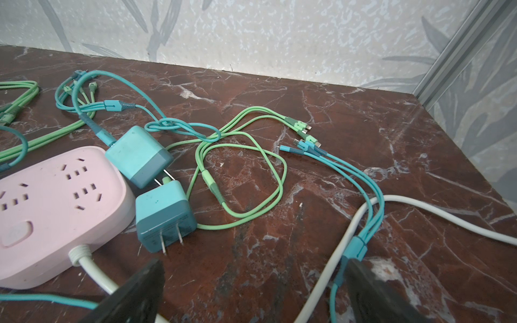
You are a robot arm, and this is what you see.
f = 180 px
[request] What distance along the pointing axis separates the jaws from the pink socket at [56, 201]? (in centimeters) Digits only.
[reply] 6.1
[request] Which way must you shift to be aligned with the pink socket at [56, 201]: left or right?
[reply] left
